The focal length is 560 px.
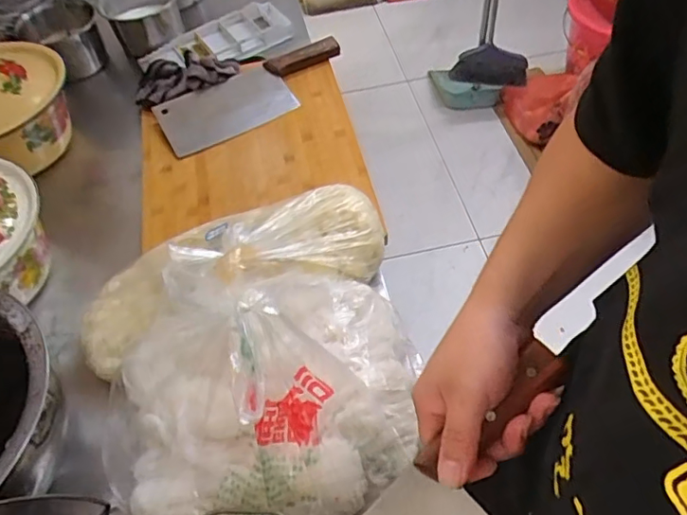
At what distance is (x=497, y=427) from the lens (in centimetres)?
37.6

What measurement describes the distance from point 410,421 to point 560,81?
171.1 centimetres

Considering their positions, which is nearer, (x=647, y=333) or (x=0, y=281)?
(x=647, y=333)

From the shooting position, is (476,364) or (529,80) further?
(529,80)

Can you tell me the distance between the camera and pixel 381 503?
38.0 cm

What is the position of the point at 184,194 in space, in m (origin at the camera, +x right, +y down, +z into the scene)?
(-0.203, -0.080, 0.711)

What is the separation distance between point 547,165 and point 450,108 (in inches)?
64.12

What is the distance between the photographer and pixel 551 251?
385 mm

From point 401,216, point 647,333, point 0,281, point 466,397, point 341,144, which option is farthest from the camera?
point 401,216

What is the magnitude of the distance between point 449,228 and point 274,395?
1357 millimetres

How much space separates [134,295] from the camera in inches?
22.74

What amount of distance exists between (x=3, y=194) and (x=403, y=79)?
5.911ft

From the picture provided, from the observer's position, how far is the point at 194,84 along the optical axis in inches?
31.52

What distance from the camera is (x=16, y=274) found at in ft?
1.981

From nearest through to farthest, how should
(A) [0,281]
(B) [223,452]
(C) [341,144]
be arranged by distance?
(B) [223,452] → (A) [0,281] → (C) [341,144]

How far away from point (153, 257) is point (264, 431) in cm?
24.8

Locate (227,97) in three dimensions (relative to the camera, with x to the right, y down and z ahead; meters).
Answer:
(-0.168, -0.233, 0.808)

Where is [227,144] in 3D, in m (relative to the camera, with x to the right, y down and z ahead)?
(-0.155, -0.152, 0.749)

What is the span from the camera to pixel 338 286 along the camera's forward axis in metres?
0.582

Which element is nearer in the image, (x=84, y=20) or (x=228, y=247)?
(x=228, y=247)

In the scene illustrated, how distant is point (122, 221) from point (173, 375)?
13.58 inches

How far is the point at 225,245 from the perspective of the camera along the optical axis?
0.556m

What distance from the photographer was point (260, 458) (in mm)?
482
